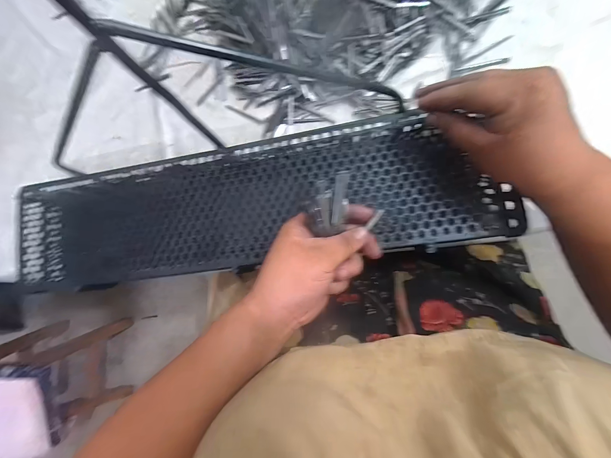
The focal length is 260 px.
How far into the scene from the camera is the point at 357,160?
0.28 metres

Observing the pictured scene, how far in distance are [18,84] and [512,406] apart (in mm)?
829

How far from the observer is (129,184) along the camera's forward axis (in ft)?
1.07

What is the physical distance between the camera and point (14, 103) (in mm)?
451

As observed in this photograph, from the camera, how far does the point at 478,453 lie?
153mm

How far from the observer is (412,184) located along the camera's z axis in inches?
10.78

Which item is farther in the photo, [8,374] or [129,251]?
[8,374]

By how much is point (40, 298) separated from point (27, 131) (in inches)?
29.33

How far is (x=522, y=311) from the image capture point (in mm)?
270

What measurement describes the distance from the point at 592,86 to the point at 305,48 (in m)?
0.37

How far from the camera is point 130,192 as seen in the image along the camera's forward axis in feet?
1.08

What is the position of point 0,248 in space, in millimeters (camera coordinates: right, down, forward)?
(-524, 33, 442)

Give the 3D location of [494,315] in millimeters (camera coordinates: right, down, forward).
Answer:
(187, 86, 255)

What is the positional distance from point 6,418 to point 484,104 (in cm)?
100.7

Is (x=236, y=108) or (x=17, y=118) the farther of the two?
(x=17, y=118)

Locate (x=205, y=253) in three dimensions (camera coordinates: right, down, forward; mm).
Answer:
(-119, 29, 306)

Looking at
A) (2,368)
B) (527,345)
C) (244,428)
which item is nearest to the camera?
(244,428)

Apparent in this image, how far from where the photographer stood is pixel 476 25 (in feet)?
1.11

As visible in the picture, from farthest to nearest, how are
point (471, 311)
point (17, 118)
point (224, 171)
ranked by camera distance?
point (17, 118) → point (224, 171) → point (471, 311)

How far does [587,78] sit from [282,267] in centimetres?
44.7

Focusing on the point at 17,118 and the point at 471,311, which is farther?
the point at 17,118

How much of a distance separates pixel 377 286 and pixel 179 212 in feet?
0.84

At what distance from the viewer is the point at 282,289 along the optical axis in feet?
0.69
